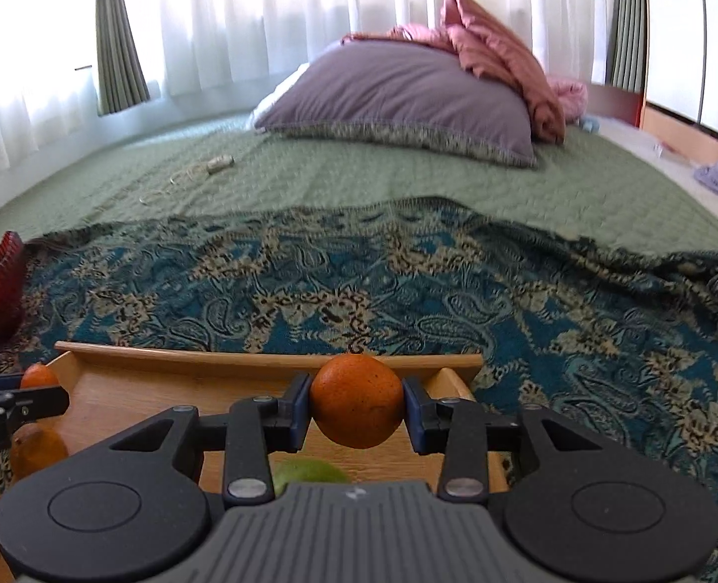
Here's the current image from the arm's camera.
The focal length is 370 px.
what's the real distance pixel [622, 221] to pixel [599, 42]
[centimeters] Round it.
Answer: around 124 cm
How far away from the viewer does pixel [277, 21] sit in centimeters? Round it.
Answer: around 117 cm
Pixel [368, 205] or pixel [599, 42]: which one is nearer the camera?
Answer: pixel [368, 205]
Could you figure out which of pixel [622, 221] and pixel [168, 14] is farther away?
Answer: pixel [168, 14]
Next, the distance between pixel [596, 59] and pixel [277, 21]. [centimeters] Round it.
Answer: around 132 cm
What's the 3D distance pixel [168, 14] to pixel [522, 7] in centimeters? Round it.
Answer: around 147 cm
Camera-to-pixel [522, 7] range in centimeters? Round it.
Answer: around 104 cm
